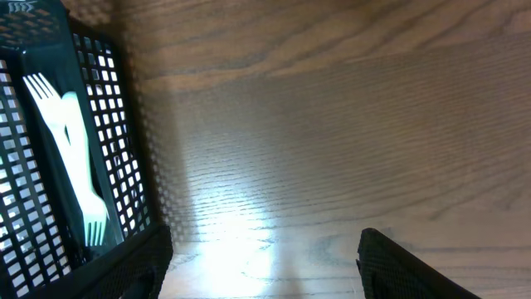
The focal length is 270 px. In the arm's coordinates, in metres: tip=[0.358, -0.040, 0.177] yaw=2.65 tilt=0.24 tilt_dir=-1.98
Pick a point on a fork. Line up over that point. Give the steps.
Fork: pixel (60, 110)
Going straight down, the gripper lands at: (267, 148)
Error right in the image ≈ -0.212 m
Error up in the image ≈ 0.037 m
Image right, in the arm's axes = (cos(yaw), sin(yaw)) = (cos(2.65), sin(2.65)) = (-0.882, 0.472)
Image up, in the arm's axes = (-sin(yaw), cos(yaw)) = (-0.472, -0.882)
Move = error right × image right + error up × image up = -0.212 × (-0.882, 0.472) + 0.037 × (-0.472, -0.882) = (0.170, -0.133) m
New position = tip + move = (0.358, -0.040) + (0.170, -0.133) = (0.528, -0.173) m
Length of the move = √(0.170² + (-0.133)²) = 0.216 m
Lined up before the move (within 0.02 m)? 0.216 ≥ 0.02, so no
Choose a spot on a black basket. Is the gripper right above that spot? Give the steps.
Black basket: pixel (52, 46)
Going straight down, the gripper lands at: (267, 148)
Error right in the image ≈ -0.214 m
Error up in the image ≈ 0.100 m
Image right, in the arm's axes = (cos(yaw), sin(yaw)) = (cos(2.65), sin(2.65)) = (-0.882, 0.472)
Image up, in the arm's axes = (-sin(yaw), cos(yaw)) = (-0.472, -0.882)
Move = error right × image right + error up × image up = -0.214 × (-0.882, 0.472) + 0.100 × (-0.472, -0.882) = (0.142, -0.189) m
New position = tip + move = (0.358, -0.040) + (0.142, -0.189) = (0.500, -0.229) m
Length of the move = √(0.142² + (-0.189)²) = 0.236 m
Lined up (within 0.02 m)? 0.236 ≥ 0.02, so no
